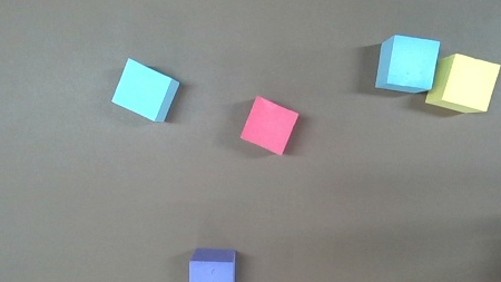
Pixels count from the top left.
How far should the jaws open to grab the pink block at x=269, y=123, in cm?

5.8 cm

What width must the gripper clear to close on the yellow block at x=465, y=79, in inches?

2.9 in

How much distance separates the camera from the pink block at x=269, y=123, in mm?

559 mm

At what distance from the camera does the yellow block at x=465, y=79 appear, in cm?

55.3 cm

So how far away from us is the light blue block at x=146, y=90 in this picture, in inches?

21.7 in

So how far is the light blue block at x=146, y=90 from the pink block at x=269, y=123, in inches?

6.4 in

